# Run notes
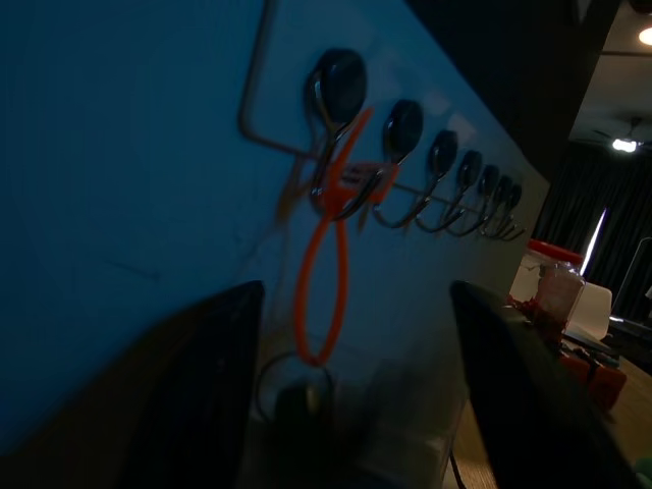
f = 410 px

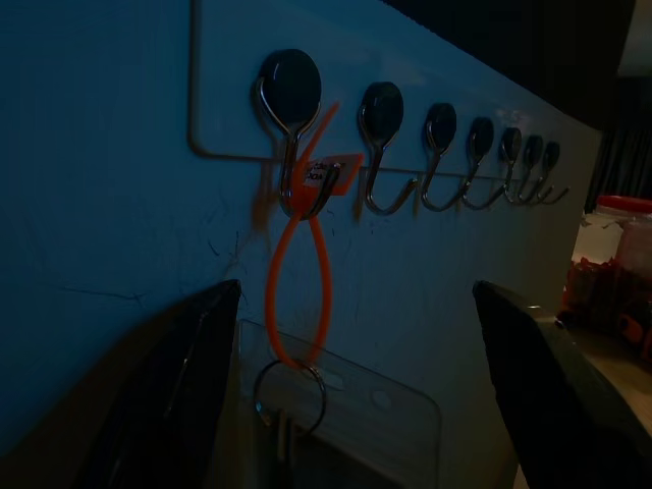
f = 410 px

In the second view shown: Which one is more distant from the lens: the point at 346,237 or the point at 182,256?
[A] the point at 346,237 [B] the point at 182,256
A
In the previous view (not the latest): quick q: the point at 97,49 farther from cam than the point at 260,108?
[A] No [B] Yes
A
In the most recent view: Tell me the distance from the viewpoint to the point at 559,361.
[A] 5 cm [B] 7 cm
B
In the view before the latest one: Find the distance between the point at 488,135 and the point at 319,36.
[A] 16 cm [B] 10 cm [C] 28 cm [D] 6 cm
A
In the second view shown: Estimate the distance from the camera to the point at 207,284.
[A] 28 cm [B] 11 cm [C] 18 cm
B
